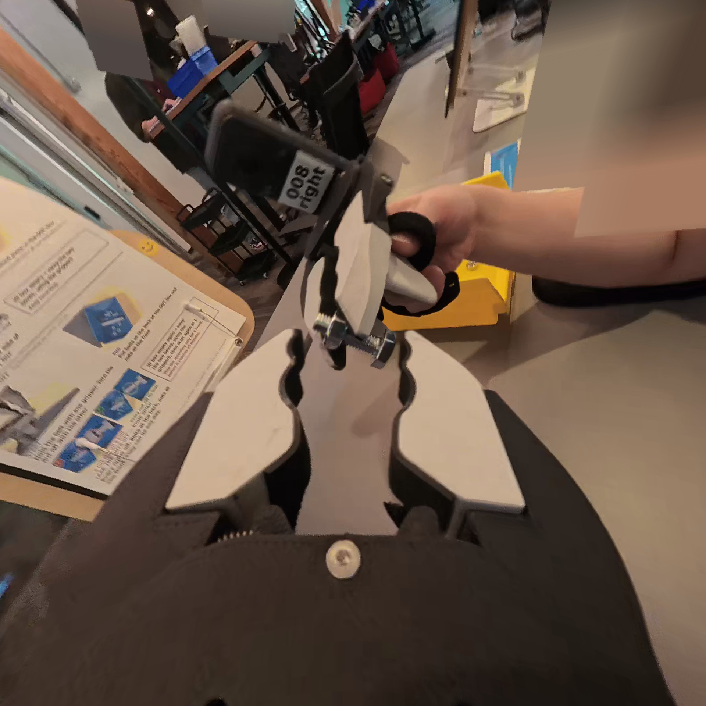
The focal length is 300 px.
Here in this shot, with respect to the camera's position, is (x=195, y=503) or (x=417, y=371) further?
(x=417, y=371)

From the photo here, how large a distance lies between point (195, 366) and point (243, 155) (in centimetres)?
31.9

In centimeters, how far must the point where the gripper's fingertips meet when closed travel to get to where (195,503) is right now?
9.7

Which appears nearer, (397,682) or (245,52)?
(397,682)

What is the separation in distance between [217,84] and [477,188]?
2519 millimetres

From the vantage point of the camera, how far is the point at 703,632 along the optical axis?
19.9cm

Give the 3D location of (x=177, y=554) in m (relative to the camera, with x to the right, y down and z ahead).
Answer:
(-0.032, 0.037, 0.054)

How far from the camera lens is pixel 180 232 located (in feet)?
8.999

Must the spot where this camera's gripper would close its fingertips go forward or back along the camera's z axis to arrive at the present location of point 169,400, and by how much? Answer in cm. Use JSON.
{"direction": "forward", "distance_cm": 25.3}

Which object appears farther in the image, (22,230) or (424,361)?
(22,230)

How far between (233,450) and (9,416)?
1.354 ft

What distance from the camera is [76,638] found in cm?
4.5

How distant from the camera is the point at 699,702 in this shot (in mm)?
186

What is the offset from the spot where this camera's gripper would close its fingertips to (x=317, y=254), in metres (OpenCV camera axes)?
(-0.025, -0.060, 0.063)

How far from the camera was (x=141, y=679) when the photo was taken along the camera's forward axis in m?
0.039

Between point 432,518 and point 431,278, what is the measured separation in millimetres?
172

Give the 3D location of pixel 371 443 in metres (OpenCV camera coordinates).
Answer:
(0.026, 0.123, 0.403)

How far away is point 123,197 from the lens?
12.474ft

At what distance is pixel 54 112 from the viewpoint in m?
2.047

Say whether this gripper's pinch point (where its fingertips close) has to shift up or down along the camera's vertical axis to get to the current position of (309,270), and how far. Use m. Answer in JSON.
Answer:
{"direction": "up", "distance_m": 0.050}

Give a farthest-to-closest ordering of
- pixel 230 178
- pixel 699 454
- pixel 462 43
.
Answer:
pixel 462 43 > pixel 699 454 > pixel 230 178

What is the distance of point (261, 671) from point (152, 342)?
1.479 ft

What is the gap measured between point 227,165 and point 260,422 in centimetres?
18.2

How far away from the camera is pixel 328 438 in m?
0.443

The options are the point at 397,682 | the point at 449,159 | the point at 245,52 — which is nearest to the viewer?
the point at 397,682

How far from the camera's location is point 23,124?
124.04 inches

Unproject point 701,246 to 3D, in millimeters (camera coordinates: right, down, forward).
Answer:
(309, -94, 262)
